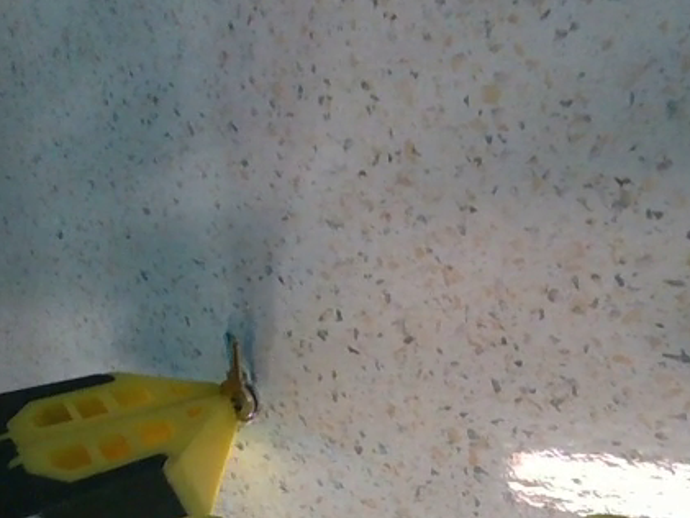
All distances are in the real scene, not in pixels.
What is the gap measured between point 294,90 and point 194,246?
0.242ft

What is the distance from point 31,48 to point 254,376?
169 millimetres

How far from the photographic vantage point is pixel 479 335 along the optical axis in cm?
14.4

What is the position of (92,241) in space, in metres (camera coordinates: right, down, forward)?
(-0.104, -0.007, 0.275)

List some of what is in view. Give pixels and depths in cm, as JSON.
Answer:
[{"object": "key", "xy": [240, 376], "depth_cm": 21.3}]

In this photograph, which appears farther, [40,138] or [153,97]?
[40,138]

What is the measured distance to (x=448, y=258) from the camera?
0.15m

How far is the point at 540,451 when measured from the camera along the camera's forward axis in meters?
0.14

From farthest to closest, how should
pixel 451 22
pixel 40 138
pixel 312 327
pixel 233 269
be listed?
pixel 40 138
pixel 233 269
pixel 312 327
pixel 451 22

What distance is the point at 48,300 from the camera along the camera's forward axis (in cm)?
32.6

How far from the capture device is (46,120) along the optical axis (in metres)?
0.28

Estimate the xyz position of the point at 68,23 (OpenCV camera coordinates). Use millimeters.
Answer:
(-101, -86, 249)

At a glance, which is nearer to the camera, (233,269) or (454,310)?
(454,310)

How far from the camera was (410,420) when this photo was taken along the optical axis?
16.5 centimetres

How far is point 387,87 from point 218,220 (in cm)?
8.1

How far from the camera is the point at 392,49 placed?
145 mm

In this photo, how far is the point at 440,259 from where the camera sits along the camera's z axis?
5.81 inches

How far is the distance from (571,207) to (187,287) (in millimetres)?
147
